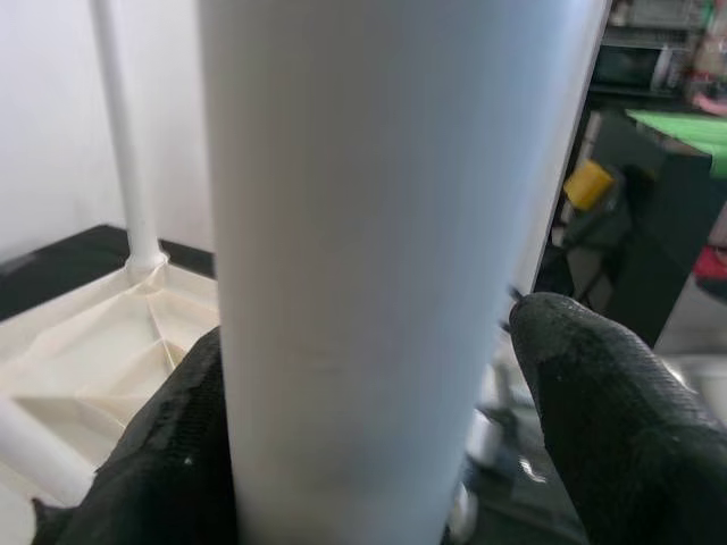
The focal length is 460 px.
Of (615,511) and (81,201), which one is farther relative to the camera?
(81,201)

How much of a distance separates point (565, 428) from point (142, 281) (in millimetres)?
566

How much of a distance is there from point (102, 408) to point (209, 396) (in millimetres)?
384

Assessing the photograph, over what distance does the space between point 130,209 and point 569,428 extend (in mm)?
578

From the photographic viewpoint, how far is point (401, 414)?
2.20 inches

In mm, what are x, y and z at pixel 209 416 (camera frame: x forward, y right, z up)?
(64, -22, -20)

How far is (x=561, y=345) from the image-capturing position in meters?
0.078

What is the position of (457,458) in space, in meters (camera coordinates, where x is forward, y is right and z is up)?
(0.065, 0.012, -0.026)

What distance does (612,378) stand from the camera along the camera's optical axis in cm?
6.6

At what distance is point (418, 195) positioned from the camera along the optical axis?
48mm

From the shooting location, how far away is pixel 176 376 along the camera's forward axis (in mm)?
70

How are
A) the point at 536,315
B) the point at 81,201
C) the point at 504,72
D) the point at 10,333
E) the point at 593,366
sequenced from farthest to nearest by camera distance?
the point at 81,201, the point at 10,333, the point at 536,315, the point at 593,366, the point at 504,72

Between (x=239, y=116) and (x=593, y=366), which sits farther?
(x=593, y=366)

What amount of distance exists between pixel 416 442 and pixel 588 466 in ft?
0.094

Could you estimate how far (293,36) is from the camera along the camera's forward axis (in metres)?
0.043

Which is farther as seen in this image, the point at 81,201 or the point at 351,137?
the point at 81,201

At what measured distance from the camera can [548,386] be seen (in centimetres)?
8.0

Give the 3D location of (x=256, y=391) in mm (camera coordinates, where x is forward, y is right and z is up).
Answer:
(56, -14, -14)

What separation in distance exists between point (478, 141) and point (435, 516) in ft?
0.176

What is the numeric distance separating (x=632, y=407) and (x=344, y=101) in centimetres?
5.4

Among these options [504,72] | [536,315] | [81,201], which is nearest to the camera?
[504,72]

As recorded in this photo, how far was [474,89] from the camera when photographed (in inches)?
1.75

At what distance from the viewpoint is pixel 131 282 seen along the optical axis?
55.2 centimetres
